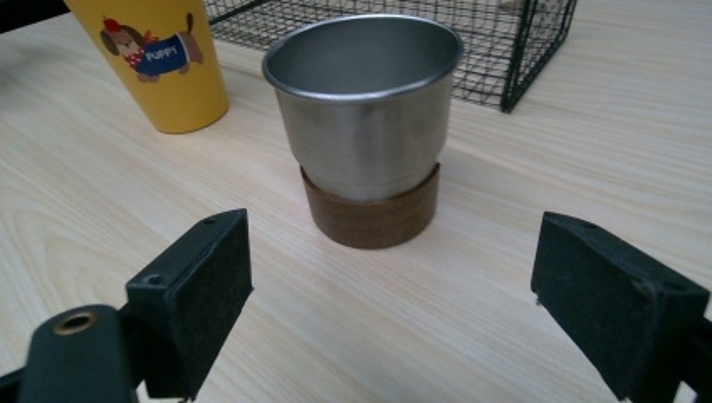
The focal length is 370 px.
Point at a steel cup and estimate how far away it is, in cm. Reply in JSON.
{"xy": [365, 126], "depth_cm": 12.7}
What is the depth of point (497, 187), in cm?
19.9
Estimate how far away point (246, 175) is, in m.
0.226
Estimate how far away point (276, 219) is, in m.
0.197
